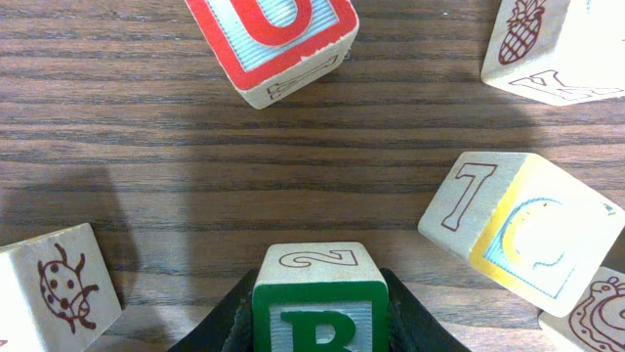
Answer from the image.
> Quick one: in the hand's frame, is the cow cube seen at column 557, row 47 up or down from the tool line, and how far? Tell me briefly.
Should be 6.7cm up.
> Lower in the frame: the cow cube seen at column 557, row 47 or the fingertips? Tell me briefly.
In the frame, the fingertips appear lower than the cow cube seen at column 557, row 47.
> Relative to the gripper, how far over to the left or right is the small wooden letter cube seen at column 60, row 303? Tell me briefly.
Looks like 5.9cm left.
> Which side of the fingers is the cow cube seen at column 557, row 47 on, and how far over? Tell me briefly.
5.6cm right, approximately.
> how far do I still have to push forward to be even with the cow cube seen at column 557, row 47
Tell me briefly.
Roughly 0.6cm.
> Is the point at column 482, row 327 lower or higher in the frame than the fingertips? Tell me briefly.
In the frame, the point at column 482, row 327 appears lower than the fingertips.
